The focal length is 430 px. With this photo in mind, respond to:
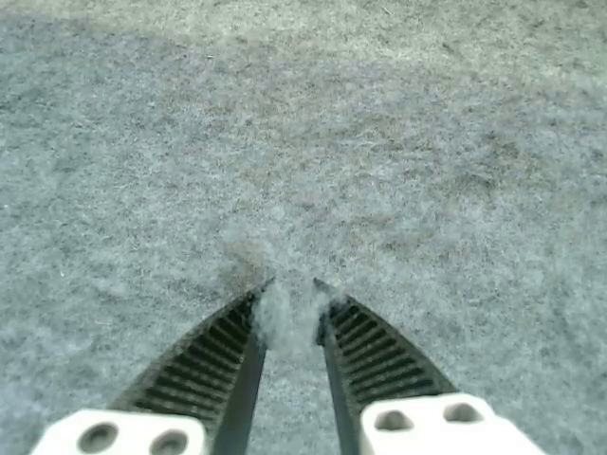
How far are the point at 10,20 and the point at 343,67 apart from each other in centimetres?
16.6

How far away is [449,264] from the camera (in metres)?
0.174

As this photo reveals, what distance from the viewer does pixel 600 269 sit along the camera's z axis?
0.177 meters

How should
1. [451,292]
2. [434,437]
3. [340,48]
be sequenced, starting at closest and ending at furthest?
[434,437] < [451,292] < [340,48]

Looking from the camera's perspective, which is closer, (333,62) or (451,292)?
(451,292)

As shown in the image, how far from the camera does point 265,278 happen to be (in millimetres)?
168

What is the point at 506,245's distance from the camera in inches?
7.05

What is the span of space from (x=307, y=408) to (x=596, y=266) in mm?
131

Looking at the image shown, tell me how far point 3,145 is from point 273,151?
0.380ft

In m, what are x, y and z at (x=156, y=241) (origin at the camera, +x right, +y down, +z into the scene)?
(-0.059, 0.006, 0.171)

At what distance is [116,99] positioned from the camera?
19.6 centimetres

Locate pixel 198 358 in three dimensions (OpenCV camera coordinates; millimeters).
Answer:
(-23, 29, 95)

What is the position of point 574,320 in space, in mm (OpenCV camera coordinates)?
(106, 37, 169)

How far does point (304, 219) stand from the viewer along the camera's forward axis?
0.585 feet

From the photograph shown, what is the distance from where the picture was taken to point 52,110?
0.629 feet

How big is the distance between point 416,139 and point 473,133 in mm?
28

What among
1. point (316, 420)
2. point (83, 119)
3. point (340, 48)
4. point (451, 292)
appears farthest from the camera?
point (340, 48)

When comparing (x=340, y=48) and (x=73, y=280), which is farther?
(x=340, y=48)

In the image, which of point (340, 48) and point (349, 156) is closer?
point (349, 156)

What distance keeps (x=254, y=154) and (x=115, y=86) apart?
7.4cm

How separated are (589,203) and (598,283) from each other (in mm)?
37

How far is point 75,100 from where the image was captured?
194mm

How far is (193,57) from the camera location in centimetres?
20.7
